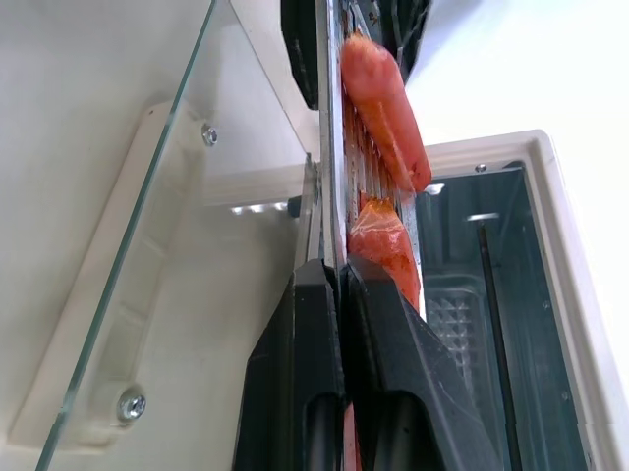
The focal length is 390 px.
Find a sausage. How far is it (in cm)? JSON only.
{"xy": [370, 73], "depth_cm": 11.7}
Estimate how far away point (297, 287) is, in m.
0.073
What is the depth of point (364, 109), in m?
0.129
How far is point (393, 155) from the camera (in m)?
0.153
